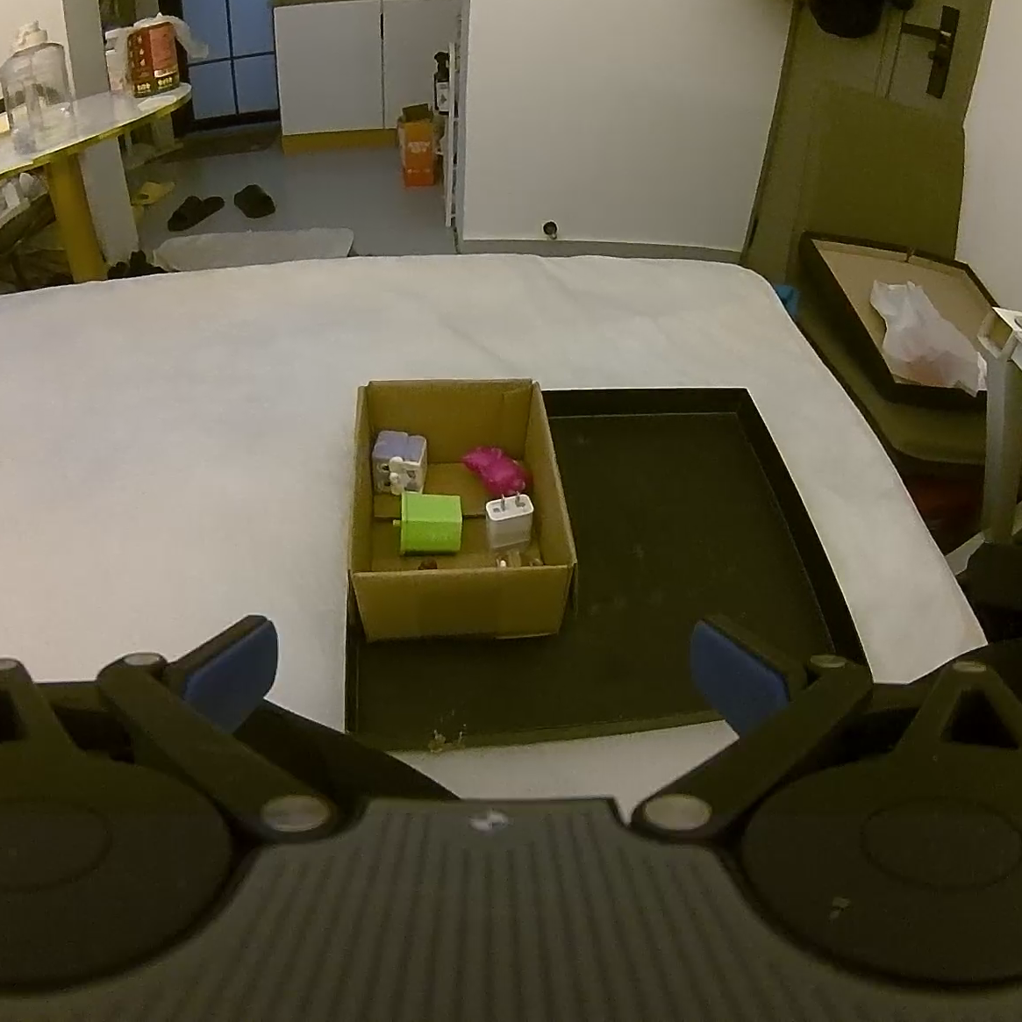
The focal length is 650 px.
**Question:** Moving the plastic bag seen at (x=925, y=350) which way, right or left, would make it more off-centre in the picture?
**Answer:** right

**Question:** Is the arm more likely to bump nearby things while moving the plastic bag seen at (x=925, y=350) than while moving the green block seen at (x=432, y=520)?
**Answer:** yes

